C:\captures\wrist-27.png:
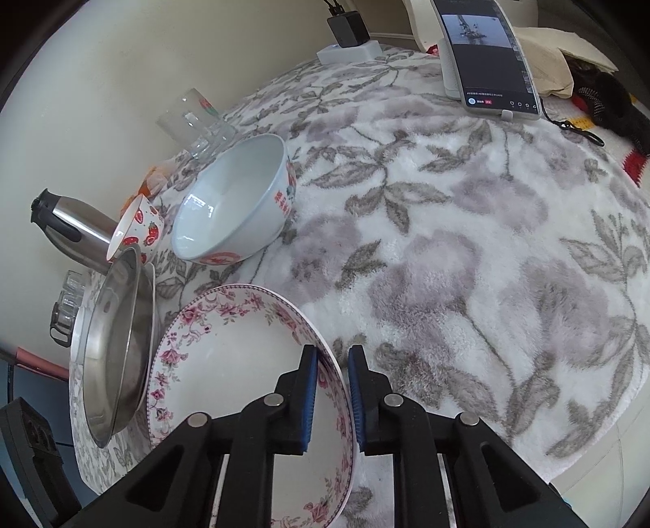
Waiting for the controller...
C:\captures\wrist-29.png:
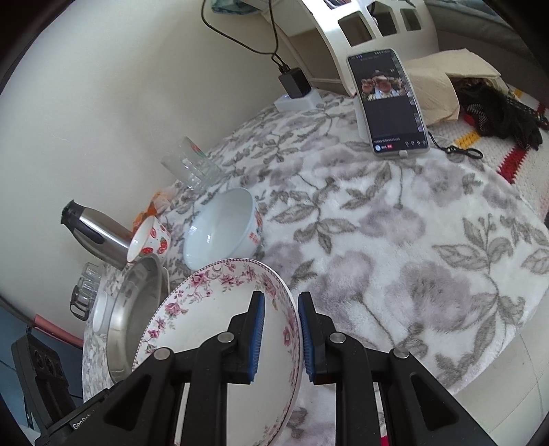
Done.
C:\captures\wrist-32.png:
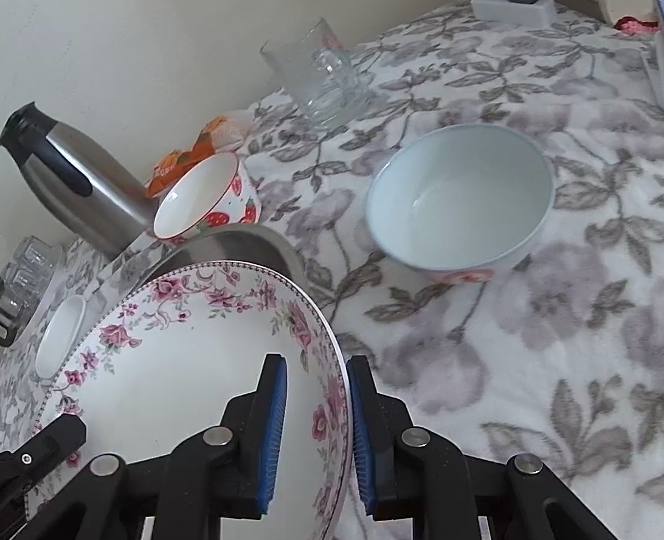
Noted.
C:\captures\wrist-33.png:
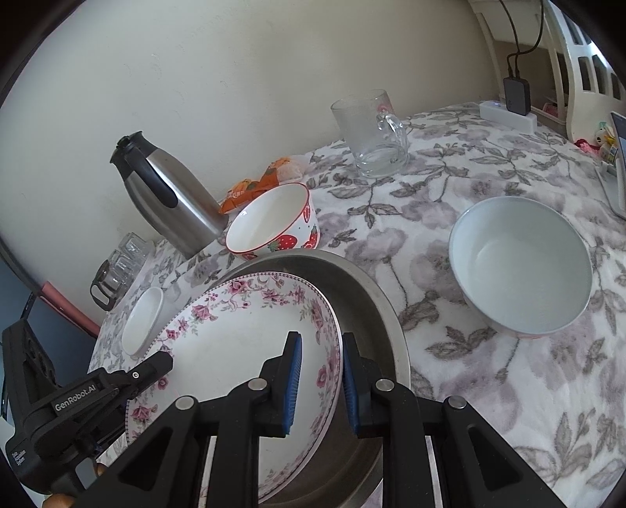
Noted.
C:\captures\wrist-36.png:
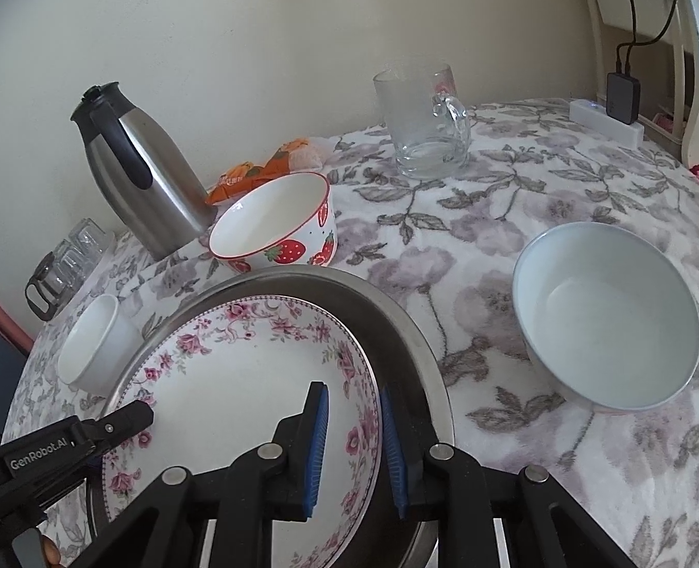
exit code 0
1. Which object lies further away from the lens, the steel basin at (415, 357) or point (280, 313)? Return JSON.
{"answer": "point (280, 313)"}
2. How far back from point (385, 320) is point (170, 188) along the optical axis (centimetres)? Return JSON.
{"answer_cm": 21.5}
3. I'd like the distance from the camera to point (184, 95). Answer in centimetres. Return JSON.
{"answer_cm": 43.9}
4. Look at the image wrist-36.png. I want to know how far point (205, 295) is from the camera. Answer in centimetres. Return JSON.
{"answer_cm": 21.1}
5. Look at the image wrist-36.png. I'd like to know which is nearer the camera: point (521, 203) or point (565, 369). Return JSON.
{"answer": "point (565, 369)"}
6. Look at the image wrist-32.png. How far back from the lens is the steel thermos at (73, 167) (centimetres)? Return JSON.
{"answer_cm": 36.5}
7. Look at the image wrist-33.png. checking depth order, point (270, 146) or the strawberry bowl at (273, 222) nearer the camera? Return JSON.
{"answer": "strawberry bowl at (273, 222)"}
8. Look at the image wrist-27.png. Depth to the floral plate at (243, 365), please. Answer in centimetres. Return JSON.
{"answer_cm": 15.7}
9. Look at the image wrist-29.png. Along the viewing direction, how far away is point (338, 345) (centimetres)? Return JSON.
{"answer_cm": 7.1}
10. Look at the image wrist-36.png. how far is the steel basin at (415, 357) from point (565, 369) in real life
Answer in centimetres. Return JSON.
{"answer_cm": 8.8}
